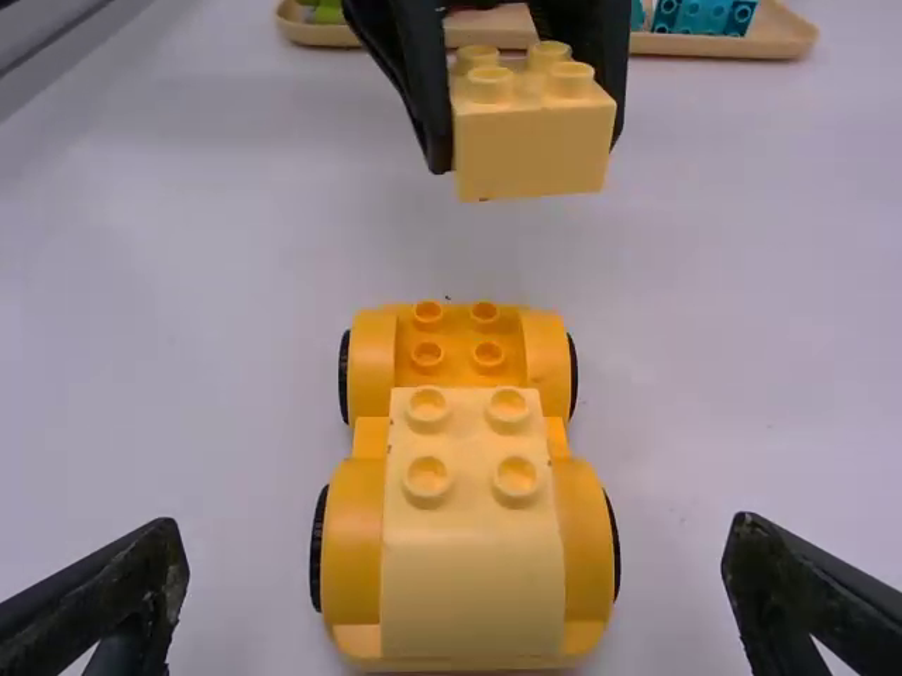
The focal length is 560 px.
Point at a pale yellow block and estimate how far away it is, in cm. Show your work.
Position in the image: (474, 592)
Endpoints: (384, 524), (557, 524)
Size in pixels = 557 − 384 = 173 px
Physical size ≈ 3.1 cm
Distance = focal length × physical size ÷ size in pixels = 560 × 3.1 ÷ 173 = 10.0 cm
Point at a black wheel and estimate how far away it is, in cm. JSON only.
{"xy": [314, 571], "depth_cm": 10.5}
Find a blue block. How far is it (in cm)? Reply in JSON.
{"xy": [734, 20], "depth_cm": 36.6}
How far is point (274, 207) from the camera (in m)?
0.235
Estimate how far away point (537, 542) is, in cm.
9.6
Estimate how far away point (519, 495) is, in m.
0.097
